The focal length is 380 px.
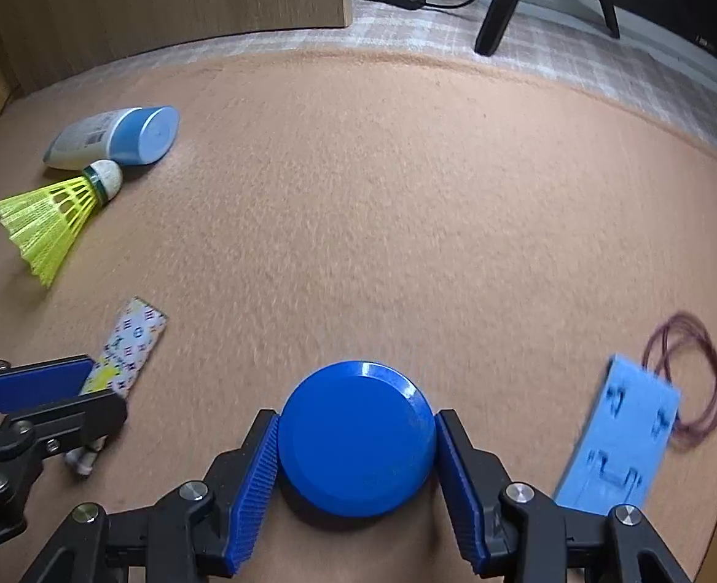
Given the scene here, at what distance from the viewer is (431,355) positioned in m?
0.129

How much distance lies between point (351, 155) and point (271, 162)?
0.133 ft

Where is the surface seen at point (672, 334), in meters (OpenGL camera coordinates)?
(0.133, -0.015, -0.120)

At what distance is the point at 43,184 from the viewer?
21.7 cm

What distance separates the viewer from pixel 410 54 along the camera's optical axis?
0.713 feet

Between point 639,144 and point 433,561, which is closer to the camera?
point 433,561

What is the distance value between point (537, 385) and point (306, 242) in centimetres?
10.5

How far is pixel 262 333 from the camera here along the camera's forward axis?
140 millimetres

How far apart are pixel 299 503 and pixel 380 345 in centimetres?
6.2

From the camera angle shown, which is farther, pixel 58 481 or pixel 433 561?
pixel 58 481

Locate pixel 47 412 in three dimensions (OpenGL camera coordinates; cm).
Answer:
(-10.2, -3.7, -8.9)

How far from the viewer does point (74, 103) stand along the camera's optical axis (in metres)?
0.276

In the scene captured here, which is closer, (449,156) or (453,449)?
(453,449)

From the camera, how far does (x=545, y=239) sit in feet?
0.475

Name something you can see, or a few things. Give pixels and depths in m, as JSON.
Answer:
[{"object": "tan felt-covered worktop", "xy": [384, 172], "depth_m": 0.168}, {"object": "light blue card", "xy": [624, 449], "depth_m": 0.099}, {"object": "round blue lid", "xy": [357, 443], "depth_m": 0.103}]

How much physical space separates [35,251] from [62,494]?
4.63 inches

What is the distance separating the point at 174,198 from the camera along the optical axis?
0.588 ft

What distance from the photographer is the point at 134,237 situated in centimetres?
17.2
